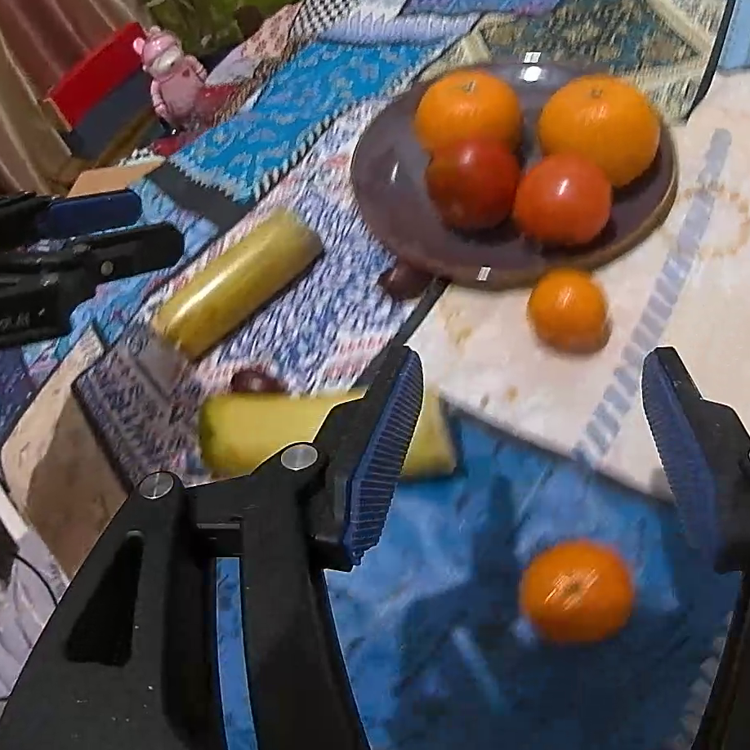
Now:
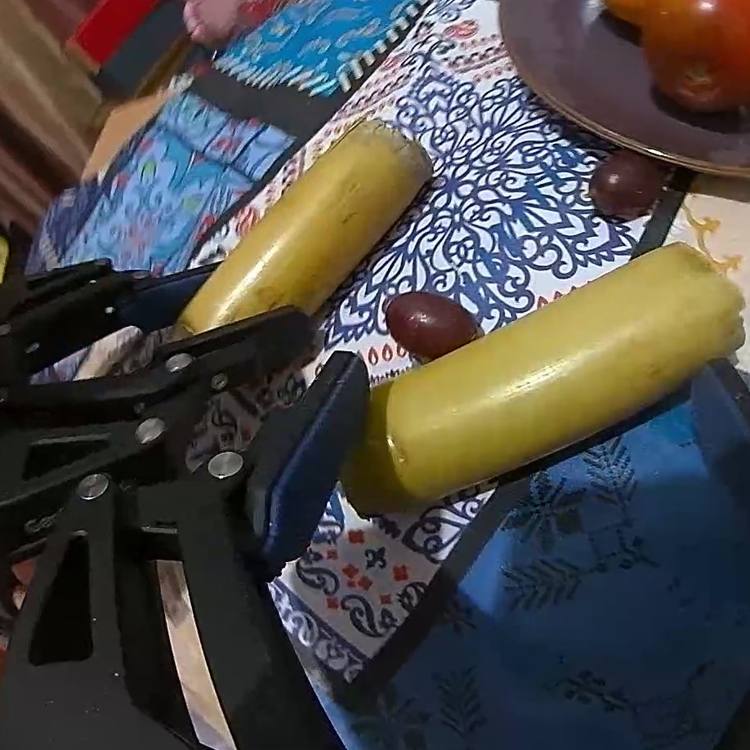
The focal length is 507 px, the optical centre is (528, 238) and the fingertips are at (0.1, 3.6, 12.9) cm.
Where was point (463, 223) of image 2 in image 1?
[309, 299]
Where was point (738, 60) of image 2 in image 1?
[484, 198]
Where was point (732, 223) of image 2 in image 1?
[473, 307]
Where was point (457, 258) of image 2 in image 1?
[300, 321]
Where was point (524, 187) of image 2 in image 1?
[348, 277]
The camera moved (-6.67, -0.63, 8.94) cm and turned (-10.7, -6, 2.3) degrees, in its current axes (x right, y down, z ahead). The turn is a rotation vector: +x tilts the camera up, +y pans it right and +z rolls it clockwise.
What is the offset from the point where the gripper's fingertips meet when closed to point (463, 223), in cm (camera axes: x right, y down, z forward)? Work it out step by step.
Same point in image 1: (309, 299)
Lens distortion: too large to triangulate
Depth by eye ≈ 17.3 cm
Right of the camera = (x - centre x) * depth / focal length = (463 - 528) * 17.3 / 507 = -2.2 cm
Down from the camera = (y - centre y) * depth / focal length = (223 - 238) * 17.3 / 507 = -0.5 cm
Offset = (right, down, depth) - fingertips = (-2.2, -0.5, 17.3) - (0.1, 3.6, 12.9) = (-2.3, -4.1, 4.4) cm
Between the fingers? no
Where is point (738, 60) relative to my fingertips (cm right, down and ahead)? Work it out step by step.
Same point in image 1: (484, 198)
Lens distortion: too large to triangulate
Depth by eye ≈ 14.8 cm
Right of the camera ≈ 6.9 cm
Down from the camera ≈ -5.8 cm
Offset = (right, down, depth) - fingertips = (6.9, -5.8, 14.8) - (0.1, 3.6, 12.9) = (6.8, -9.4, 1.9) cm
Between the fingers? no
